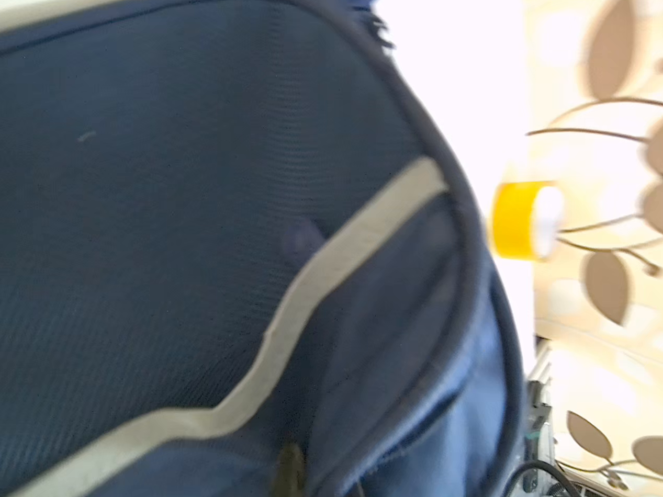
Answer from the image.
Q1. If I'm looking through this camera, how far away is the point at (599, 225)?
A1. 19.6 inches

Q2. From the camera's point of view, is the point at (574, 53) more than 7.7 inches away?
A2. Yes

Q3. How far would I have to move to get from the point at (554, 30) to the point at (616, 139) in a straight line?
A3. 5.9 inches

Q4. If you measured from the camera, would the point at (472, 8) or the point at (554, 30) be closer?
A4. The point at (472, 8)

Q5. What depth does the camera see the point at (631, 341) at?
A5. 20.6 inches

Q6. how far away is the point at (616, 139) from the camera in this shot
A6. 17.9 inches

